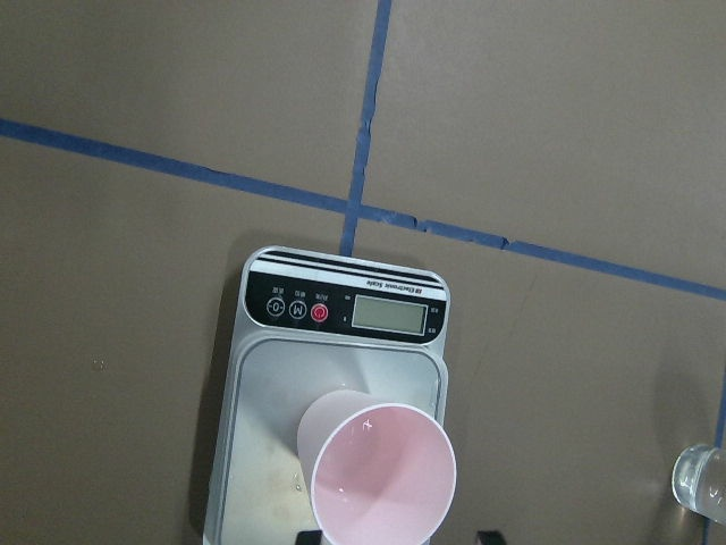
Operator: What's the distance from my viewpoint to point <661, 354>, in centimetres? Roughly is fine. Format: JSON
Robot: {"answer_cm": 47}
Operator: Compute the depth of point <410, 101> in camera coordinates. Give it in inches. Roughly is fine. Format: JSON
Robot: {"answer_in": 15}
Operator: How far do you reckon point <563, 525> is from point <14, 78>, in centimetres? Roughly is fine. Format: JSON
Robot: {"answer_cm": 51}
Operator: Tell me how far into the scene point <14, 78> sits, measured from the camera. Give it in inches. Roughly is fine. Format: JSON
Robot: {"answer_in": 12}
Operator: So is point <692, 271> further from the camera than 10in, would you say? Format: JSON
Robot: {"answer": true}
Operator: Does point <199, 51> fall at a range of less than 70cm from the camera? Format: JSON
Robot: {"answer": true}
